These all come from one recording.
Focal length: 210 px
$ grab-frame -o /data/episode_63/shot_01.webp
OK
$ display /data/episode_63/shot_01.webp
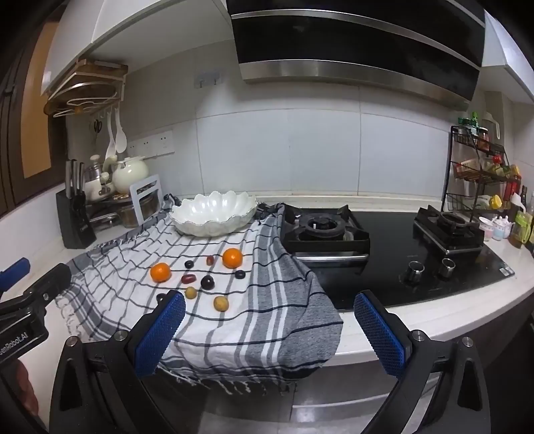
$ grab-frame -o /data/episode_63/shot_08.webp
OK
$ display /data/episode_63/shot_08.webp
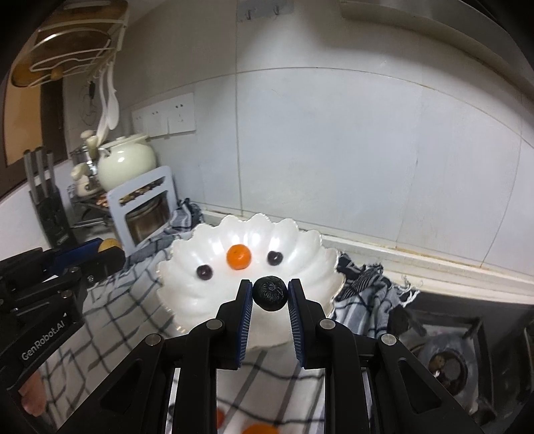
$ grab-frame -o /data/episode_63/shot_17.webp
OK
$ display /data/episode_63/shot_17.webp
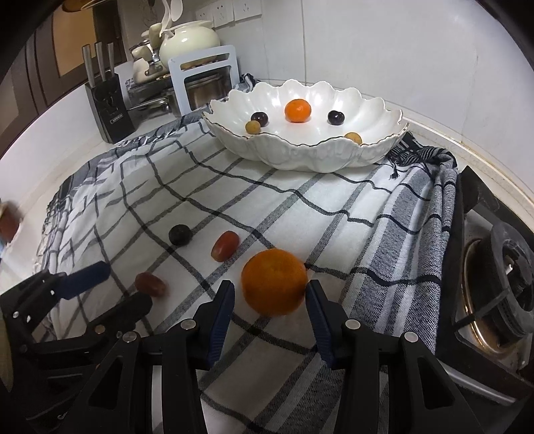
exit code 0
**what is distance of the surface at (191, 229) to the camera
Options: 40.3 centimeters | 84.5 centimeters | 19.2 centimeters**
19.2 centimeters

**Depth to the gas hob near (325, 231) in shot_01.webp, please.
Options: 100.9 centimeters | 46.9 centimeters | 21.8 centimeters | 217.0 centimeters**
46.9 centimeters

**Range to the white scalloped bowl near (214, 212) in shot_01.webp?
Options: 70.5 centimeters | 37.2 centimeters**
70.5 centimeters

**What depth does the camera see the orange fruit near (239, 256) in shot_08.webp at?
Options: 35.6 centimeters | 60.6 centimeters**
35.6 centimeters

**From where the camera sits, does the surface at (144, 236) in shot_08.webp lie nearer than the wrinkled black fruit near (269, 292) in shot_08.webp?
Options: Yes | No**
No

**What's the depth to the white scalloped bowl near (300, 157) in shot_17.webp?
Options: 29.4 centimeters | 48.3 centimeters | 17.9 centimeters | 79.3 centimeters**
17.9 centimeters

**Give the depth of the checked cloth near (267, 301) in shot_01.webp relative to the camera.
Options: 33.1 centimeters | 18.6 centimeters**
33.1 centimeters

